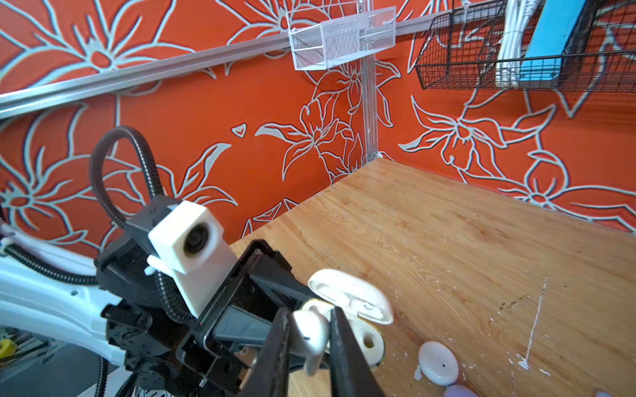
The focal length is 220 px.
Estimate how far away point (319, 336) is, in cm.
8.6
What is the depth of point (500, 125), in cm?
54.6
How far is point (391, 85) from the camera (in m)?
0.742
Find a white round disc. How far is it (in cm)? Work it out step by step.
Pixel: (438, 361)
Opposite edges: (426, 375), (451, 351)
Span in pixels = √((451 − 426)² + (375 − 351)²) = 35 px
Actual span ≈ 4.8 cm
Depth = focal length × actual span / span in pixels = 220 × 4.8 / 35 = 30.2 cm
